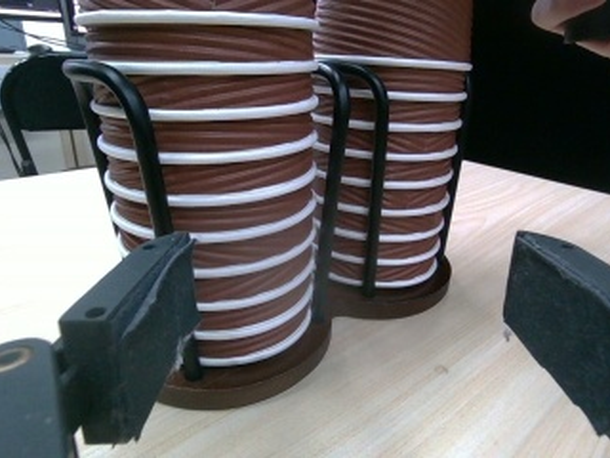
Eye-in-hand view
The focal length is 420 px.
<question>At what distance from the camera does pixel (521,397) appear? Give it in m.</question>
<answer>0.178 metres</answer>
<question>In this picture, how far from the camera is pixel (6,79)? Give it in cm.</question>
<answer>87.3 centimetres</answer>
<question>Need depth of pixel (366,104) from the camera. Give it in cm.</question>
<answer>19.6 centimetres</answer>
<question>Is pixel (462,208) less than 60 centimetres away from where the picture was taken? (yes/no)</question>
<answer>yes</answer>
